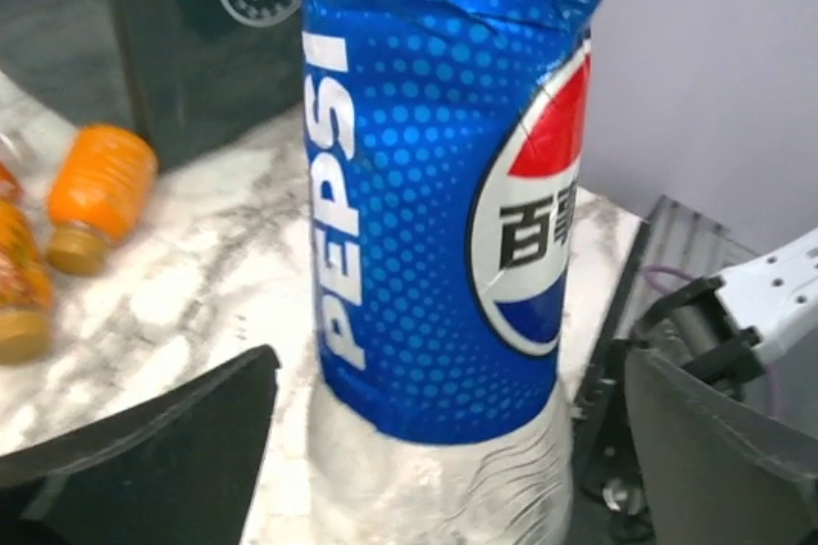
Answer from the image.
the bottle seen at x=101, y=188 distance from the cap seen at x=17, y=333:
0.13 m
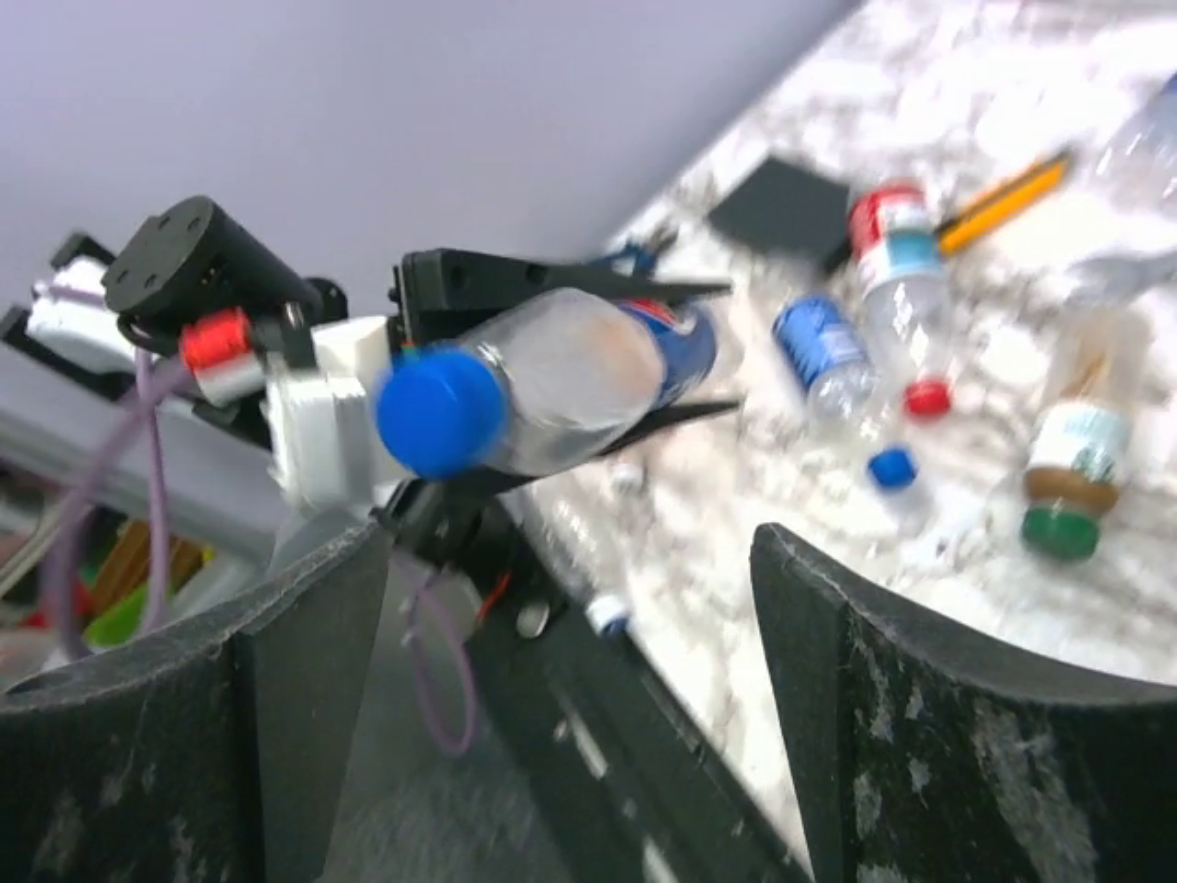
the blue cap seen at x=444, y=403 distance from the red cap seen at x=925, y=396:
0.44 m
